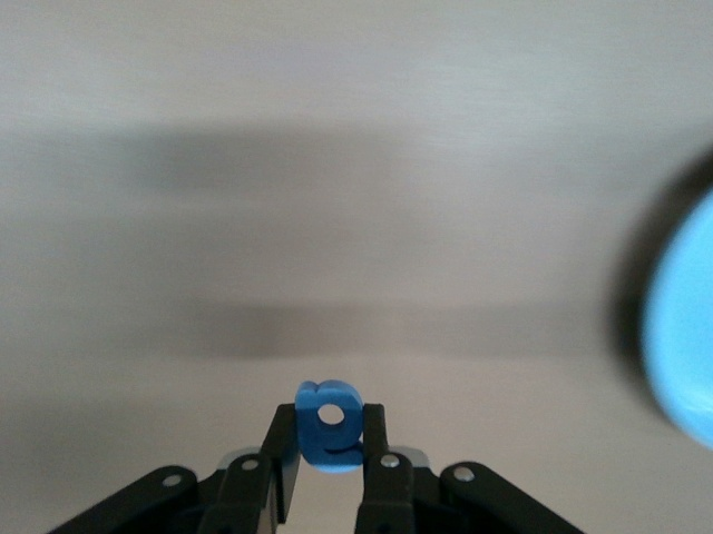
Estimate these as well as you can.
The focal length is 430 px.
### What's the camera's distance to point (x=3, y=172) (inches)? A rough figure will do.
9

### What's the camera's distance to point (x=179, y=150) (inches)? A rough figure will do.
9

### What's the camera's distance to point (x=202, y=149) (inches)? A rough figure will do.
9

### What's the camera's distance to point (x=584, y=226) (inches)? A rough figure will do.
9

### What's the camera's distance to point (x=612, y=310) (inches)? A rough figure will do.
10

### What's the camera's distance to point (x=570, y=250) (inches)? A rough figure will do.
9

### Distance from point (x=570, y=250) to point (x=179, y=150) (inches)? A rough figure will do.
8

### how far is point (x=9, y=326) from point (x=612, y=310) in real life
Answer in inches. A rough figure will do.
14

